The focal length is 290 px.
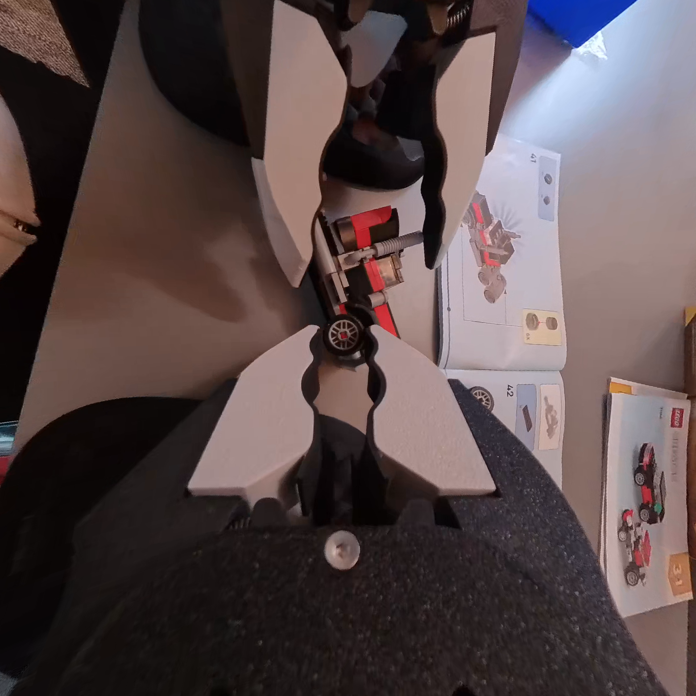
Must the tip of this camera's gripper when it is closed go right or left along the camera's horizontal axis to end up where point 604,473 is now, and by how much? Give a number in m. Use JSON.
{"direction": "right", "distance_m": 0.237}

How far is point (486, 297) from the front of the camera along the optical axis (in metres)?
0.231

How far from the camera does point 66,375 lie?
14.4 centimetres

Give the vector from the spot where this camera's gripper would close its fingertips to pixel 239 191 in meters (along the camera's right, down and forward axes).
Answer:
(-0.063, -0.086, 0.030)

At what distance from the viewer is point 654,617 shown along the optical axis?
281 millimetres

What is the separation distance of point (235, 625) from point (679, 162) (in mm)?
550

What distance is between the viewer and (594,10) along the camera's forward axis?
0.247 metres

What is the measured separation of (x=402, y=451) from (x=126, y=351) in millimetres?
154

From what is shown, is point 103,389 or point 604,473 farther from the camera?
point 604,473

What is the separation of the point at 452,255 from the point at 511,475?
189mm

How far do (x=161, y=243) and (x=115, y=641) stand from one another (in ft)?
0.557

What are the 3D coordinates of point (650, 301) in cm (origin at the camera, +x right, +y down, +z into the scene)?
(31.5, -4.8, 30.3)

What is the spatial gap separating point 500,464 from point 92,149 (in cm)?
22.9

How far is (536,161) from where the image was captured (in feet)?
0.846

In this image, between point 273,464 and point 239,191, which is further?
point 239,191

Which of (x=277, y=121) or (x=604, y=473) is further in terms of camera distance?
(x=604, y=473)

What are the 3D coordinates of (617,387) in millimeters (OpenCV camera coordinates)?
(258, 38, 279)

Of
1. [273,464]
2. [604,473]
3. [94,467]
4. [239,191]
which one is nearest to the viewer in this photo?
[273,464]

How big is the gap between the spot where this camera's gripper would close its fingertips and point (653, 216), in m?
0.391

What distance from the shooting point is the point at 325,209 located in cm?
19.2

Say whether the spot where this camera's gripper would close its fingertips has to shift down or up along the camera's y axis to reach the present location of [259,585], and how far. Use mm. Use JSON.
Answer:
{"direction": "down", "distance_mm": 45}

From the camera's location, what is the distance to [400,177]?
0.199 meters

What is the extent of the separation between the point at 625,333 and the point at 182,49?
40.9 centimetres

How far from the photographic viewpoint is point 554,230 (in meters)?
0.262

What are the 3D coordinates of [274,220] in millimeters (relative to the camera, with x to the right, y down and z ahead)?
(-30, -53, 120)

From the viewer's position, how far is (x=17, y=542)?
0.395ft

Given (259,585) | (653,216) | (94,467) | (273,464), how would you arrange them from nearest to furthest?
(259,585) < (273,464) < (94,467) < (653,216)
